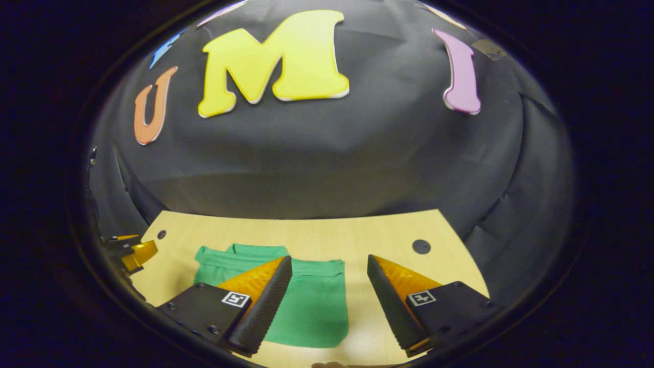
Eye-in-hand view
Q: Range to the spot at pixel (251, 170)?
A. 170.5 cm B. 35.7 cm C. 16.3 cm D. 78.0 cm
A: B.
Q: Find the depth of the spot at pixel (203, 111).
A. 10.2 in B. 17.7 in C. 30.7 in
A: A.
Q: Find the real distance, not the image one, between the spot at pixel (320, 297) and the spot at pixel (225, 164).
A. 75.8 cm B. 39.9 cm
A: B.
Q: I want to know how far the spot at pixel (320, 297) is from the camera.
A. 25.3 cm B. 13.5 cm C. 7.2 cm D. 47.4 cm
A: A.
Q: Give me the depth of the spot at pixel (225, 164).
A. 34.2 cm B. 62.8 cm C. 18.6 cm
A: A.
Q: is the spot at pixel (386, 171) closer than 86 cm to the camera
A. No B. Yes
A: B.
